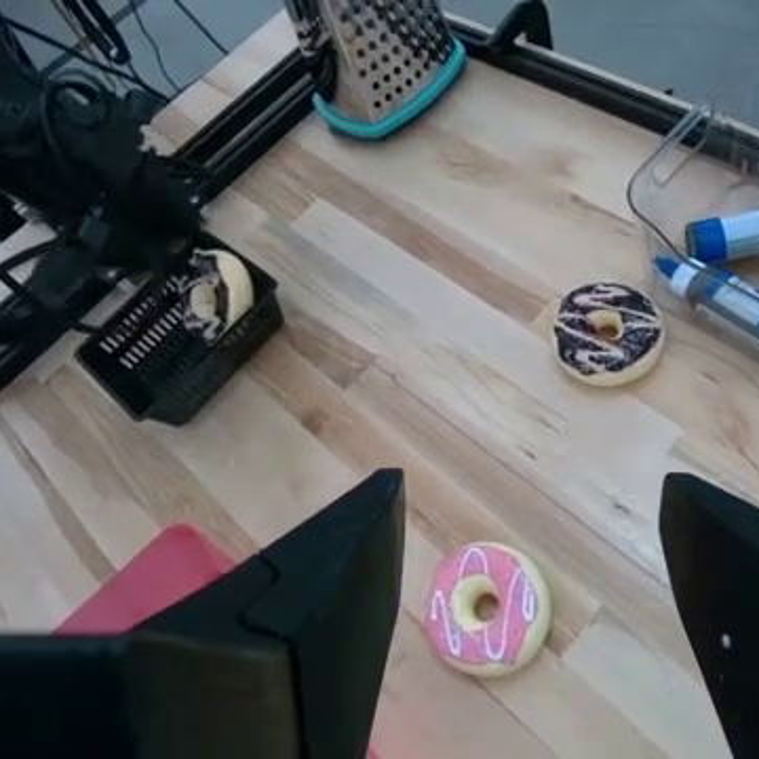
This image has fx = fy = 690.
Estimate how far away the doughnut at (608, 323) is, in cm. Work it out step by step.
True size ≈ 8.0 cm
Edge pixels: (553, 334), (665, 334)
Size in pixels = 665 − 553 = 112 px
Distance = focal length × true size / size in pixels = 690 × 8.0 / 112 = 49.3 cm
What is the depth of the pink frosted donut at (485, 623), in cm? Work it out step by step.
True size ≈ 8.0 cm
Edge pixels: (487, 542), (487, 675)
Size in pixels = 675 − 542 = 133 px
Distance = focal length × true size / size in pixels = 690 × 8.0 / 133 = 41.5 cm
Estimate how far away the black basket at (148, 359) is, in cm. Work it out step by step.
True size ≈ 11.5 cm
Edge pixels: (141, 286), (230, 376)
Size in pixels = √((230 − 141)² + (376 − 286)²) = 127 px
Distance = focal length × true size / size in pixels = 690 × 11.5 / 127 = 62.5 cm
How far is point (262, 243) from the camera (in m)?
0.669
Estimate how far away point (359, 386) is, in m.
0.564
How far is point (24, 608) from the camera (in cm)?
53.5
